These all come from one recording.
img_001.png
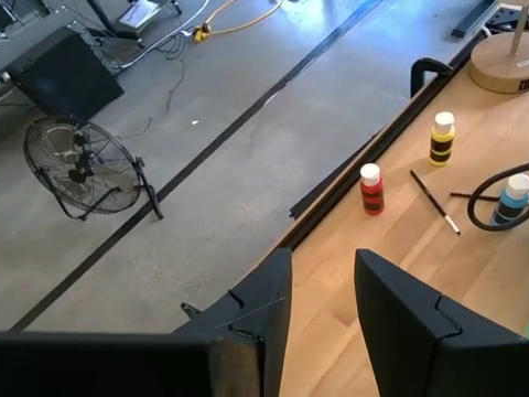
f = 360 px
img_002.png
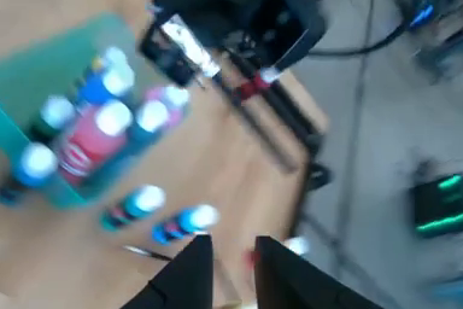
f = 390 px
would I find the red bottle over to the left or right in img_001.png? right
